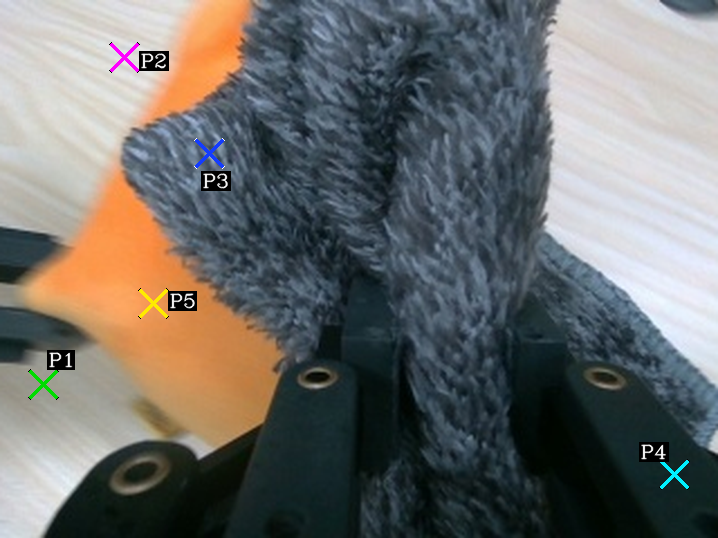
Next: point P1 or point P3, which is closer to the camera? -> point P3
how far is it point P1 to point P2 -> 177 millimetres
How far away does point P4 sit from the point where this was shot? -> 49 millimetres
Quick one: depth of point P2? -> 276 millimetres
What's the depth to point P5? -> 109 millimetres
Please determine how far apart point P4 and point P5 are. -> 99 millimetres
